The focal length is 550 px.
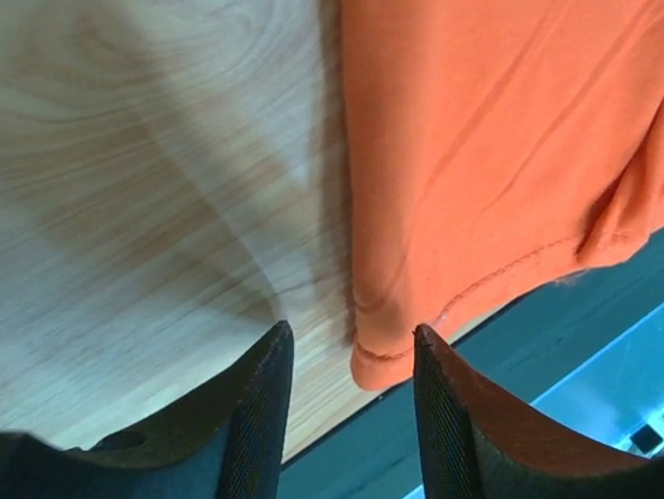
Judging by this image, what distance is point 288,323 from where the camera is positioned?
150 millimetres

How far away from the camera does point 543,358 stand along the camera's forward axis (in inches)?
10.89

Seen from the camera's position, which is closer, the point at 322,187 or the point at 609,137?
the point at 322,187

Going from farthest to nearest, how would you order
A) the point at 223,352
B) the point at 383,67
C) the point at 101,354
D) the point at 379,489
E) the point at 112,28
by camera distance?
the point at 379,489
the point at 223,352
the point at 101,354
the point at 383,67
the point at 112,28

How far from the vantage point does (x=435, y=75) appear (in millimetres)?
115

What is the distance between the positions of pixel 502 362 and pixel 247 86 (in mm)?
195

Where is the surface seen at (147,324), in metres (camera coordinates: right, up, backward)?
(-0.043, -0.017, -0.129)

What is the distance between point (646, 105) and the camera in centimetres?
16.7

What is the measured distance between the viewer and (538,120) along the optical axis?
149mm

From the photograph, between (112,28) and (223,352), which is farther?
(223,352)

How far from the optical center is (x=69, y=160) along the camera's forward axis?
95 millimetres

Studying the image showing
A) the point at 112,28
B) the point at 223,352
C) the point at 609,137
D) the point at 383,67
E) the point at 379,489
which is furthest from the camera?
the point at 379,489

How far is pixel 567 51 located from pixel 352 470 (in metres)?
0.189

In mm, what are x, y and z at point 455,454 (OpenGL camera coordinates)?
(19, -31, -83)

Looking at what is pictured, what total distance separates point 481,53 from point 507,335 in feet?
0.483

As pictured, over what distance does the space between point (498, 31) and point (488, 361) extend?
16.2cm

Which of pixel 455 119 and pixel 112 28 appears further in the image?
pixel 455 119

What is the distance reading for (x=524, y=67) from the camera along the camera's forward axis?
5.23 inches

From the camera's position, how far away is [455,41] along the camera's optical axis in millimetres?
115

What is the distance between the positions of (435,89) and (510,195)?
0.194 ft

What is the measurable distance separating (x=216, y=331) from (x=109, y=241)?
0.141 ft

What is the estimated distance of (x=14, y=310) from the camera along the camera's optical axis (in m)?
0.108

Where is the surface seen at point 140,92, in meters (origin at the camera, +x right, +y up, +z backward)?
(-0.032, 0.026, -0.094)
